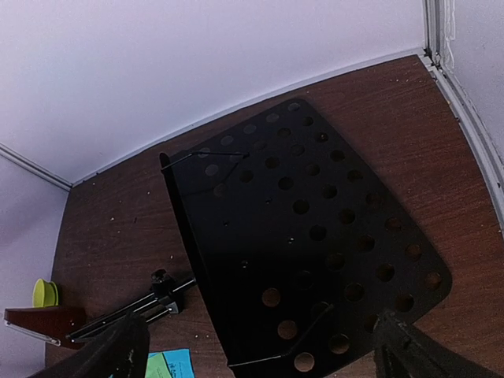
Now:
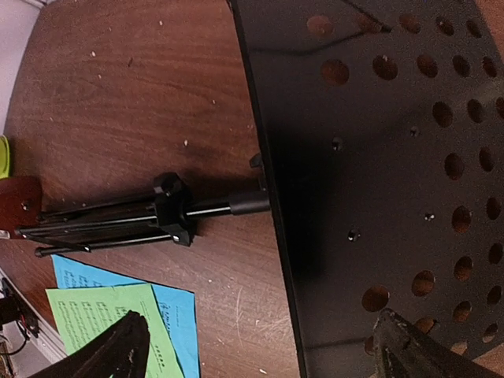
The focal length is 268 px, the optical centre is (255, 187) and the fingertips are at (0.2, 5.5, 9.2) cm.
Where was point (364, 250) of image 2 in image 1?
[254, 270]
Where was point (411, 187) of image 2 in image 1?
[275, 229]
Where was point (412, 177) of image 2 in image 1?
[272, 223]
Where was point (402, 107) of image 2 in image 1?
[258, 191]
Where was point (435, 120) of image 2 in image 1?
[280, 188]
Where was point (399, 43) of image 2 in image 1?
[254, 159]
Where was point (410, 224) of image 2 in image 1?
[278, 247]
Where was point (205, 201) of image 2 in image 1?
[181, 280]
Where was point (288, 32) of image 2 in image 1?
[198, 179]
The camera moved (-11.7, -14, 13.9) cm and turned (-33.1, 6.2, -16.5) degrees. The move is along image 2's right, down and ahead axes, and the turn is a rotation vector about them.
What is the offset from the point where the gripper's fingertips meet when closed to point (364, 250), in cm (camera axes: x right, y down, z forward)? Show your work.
Same point in image 1: (254, 270)
Lens distortion: large, but it mostly cancels out here
Without the rotation = (254, 270) rotated by (33.1, -6.2, 16.5) degrees = (224, 105)
Disparity in y = 105 − 250 = -145 px
Pixels from centre = 105 − 187 = -82 px
Depth = (focal length × move down − pixels from centre × move ahead) / disparity = (268 × (-14) − (-82) × 13.9) / (-145) = (-3752 − (-1139.8)) / (-145) = -2612.2 / (-145) = 18.0 cm
Right of the camera ≈ 7.9 cm
Down from the camera ≈ 4.6 cm
From the fingertips = (right, down, depth) − fingertips = (7.9, 4.6, 18.0) − (0.2, 5.5, 9.2) = (7.7, -0.9, 8.8) cm
Is that point where the fingertips would close? no
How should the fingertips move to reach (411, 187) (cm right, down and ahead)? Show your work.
Same point in image 1: (275, 229)
Lens distortion: too large to triangulate
Depth ≈ 17.5 cm
Right of the camera ≈ 11.5 cm
Down from the camera ≈ 0.0 cm
From the fingertips = (right, down, depth) − fingertips = (11.5, 0.0, 17.5) − (0.2, 5.5, 9.2) = (11.3, -5.5, 8.3) cm
Is that point where the fingertips would close? no
